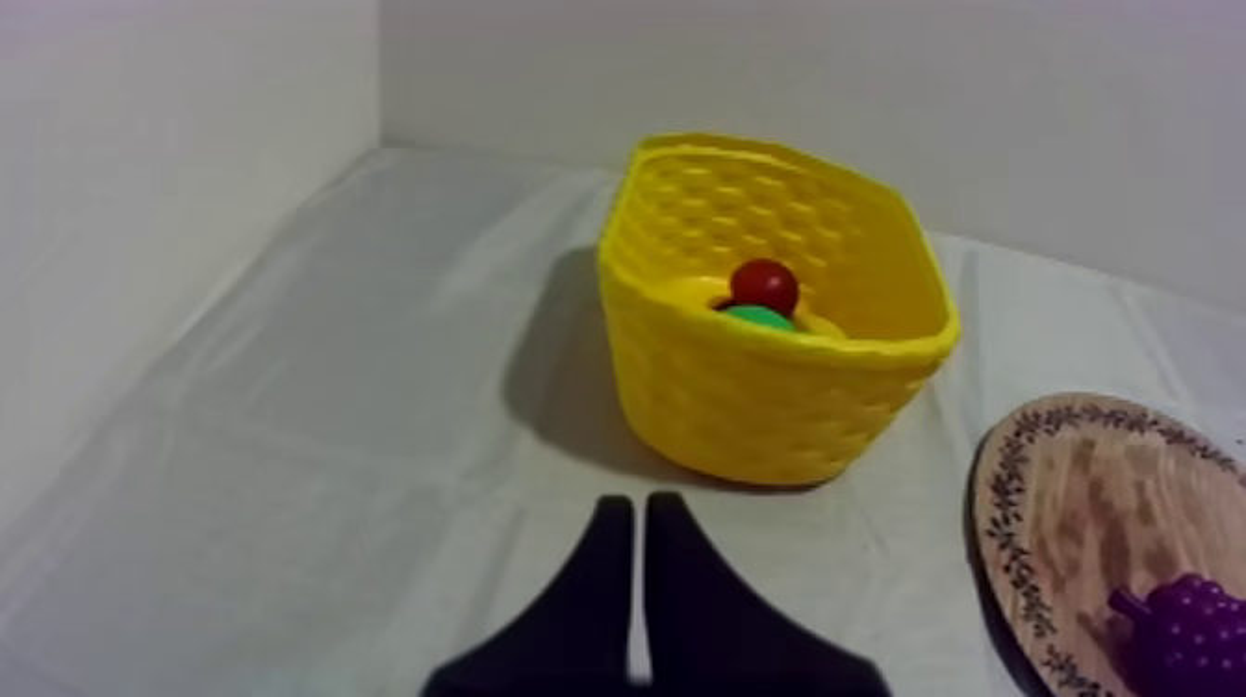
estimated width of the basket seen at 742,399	6.2 in.
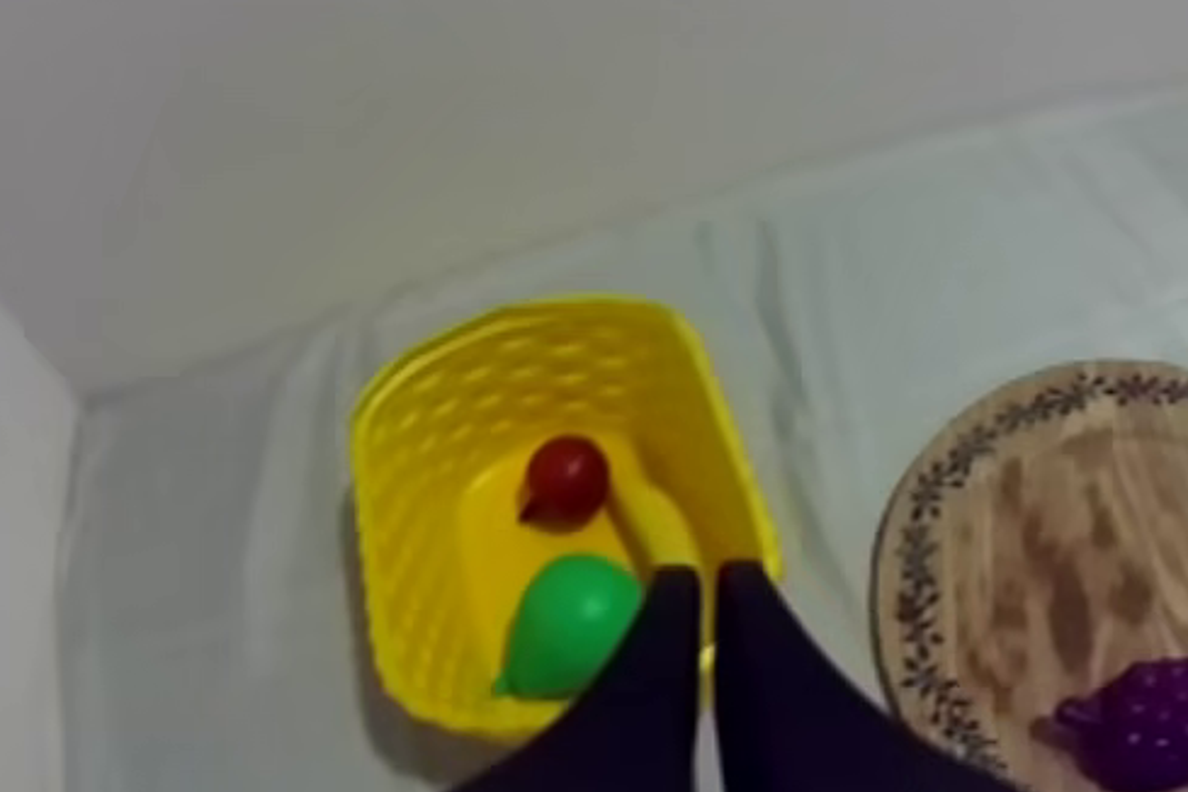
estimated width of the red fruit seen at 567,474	2.0 in.
